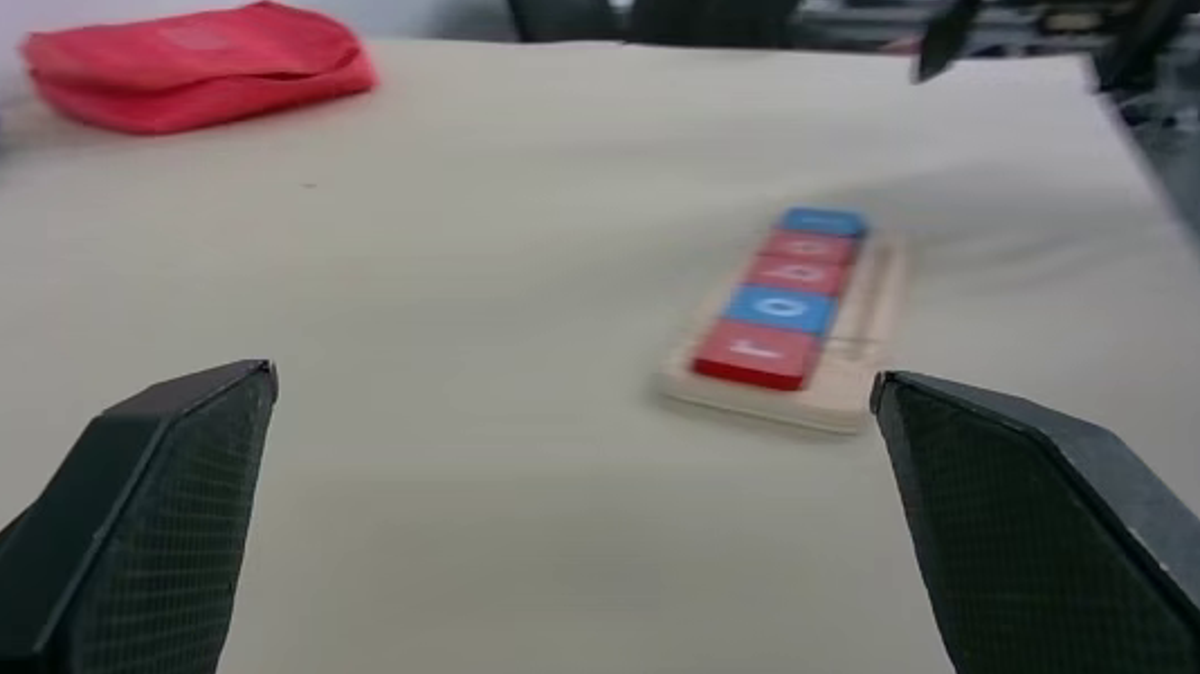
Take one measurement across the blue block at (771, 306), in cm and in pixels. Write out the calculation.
Actual size ≈ 3.4 cm
Opposite edges: (731, 299), (833, 318)
Size in the image = √((833 − 731)² + (318 − 299)²) = 104 px
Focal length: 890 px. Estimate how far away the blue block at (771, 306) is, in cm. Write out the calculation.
Depth = focal length × actual size / size in the image = 890 × 3.4 / 104 = 29.1 cm
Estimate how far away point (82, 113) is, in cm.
62.8
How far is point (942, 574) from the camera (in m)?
0.086
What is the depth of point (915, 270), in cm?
35.3
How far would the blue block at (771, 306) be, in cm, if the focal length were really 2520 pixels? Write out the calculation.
Depth = focal length × actual size / size in the image = 2520 × 3.4 / 104 = 82.4 cm
